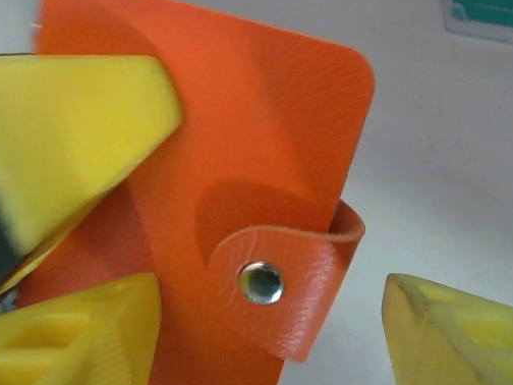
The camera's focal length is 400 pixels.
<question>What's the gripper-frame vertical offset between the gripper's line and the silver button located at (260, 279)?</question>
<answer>1.4 centimeters up.</answer>
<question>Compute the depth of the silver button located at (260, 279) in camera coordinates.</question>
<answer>7.9 centimeters.</answer>
